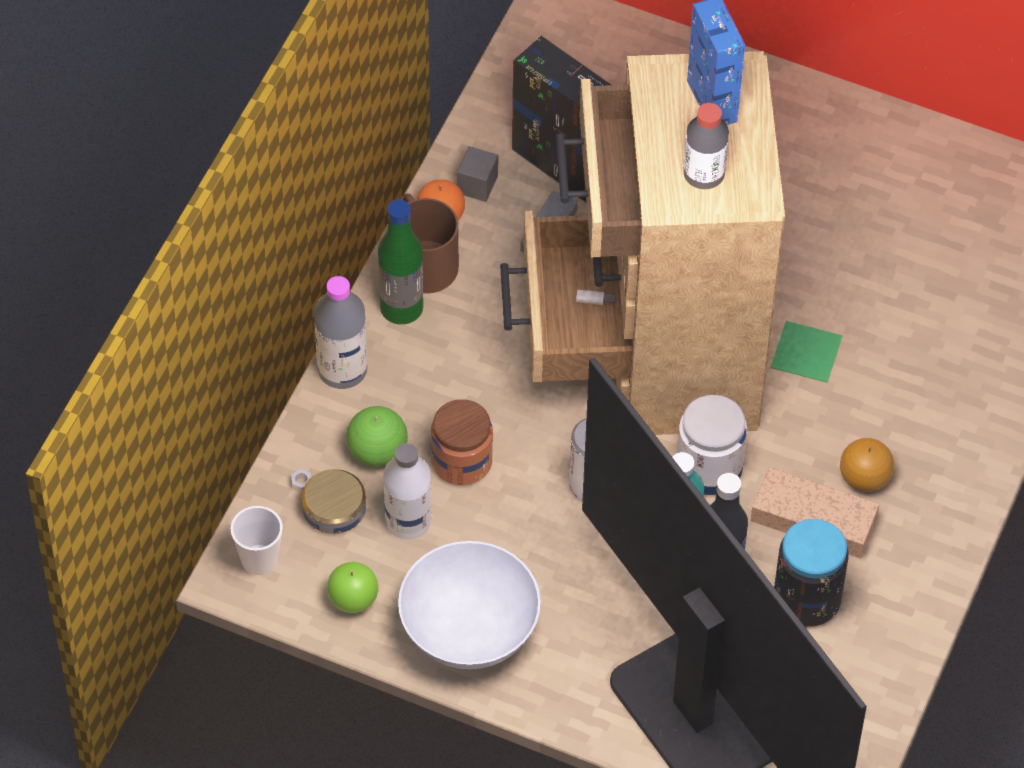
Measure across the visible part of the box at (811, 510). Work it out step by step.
Physical span ≈ 15.9 cm
Edges: (758, 493), (871, 531)
Span in the image = √((871 - 758)² + (531 - 493)²) = 119 px
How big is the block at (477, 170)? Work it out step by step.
Physical span ≈ 6.6 cm
Edges: (470, 196), (484, 151)
Span in the image = √((484 - 470)² + (196 - 151)²) = 47 px
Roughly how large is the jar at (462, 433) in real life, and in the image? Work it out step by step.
Physical span ≈ 11.6 cm
Edges: (462, 399), (462, 484)
Span in the image = 484 - 399 = 85 px
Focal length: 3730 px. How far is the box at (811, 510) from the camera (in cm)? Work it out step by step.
Depth = focal length · physical span / span in the image = 3730 · 15.9 / 119 = 498.4 cm
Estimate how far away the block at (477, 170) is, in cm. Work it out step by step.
Depth = focal length · physical span / span in the image = 3730 · 6.6 / 47 = 523.8 cm
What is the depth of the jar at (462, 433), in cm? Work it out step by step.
Depth = focal length · physical span / span in the image = 3730 · 11.6 / 85 = 509.0 cm
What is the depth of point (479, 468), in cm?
497.1
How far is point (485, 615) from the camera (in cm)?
488.4
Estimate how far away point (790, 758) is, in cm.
459.6
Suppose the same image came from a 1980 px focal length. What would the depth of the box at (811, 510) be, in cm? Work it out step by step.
Depth = focal length · physical span / span in the image = 1980 · 15.9 / 119 = 264.6 cm
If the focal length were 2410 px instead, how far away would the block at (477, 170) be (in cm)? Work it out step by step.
Depth = focal length · physical span / span in the image = 2410 · 6.6 / 47 = 338.4 cm
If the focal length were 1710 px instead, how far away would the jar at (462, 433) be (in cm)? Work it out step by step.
Depth = focal length · physical span / span in the image = 1710 · 11.6 / 85 = 233.4 cm
